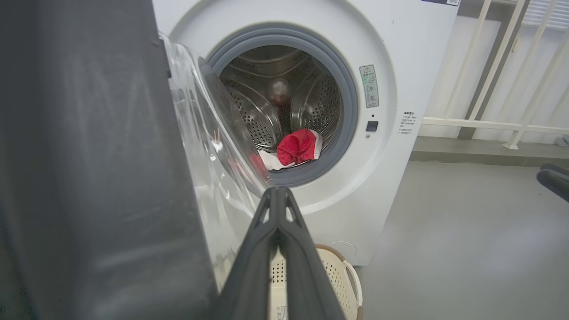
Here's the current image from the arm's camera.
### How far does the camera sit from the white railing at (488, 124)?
I'd say 56.3 inches.

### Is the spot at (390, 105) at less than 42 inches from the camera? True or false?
True.

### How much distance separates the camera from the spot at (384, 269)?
About 27.7 inches from the camera.

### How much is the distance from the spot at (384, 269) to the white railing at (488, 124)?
Around 57.0 inches.

